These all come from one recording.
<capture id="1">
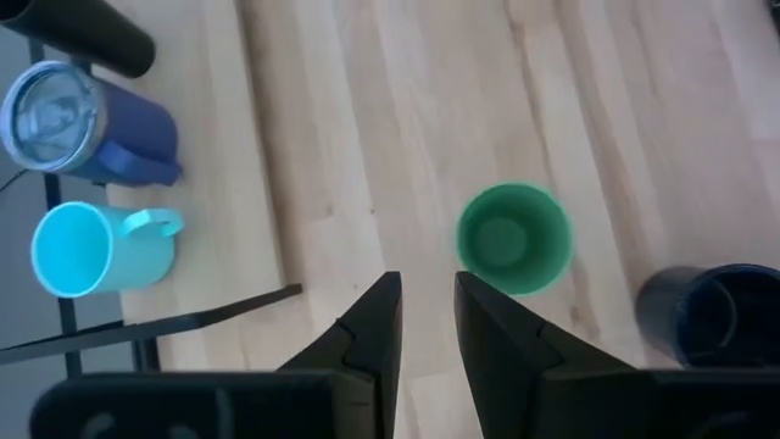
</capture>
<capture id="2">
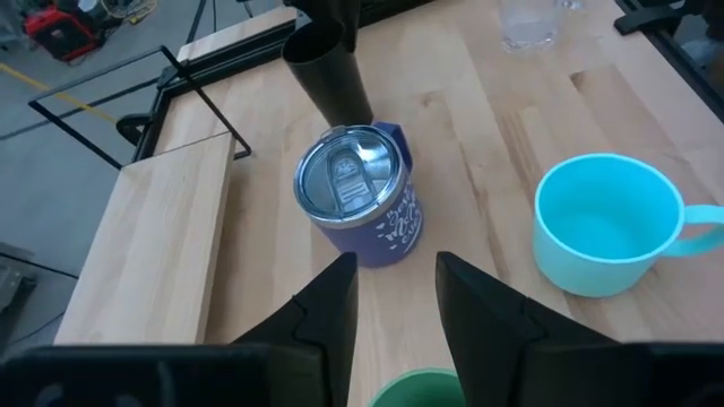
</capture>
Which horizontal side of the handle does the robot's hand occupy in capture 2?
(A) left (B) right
(A) left
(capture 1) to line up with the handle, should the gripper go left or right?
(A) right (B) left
(B) left
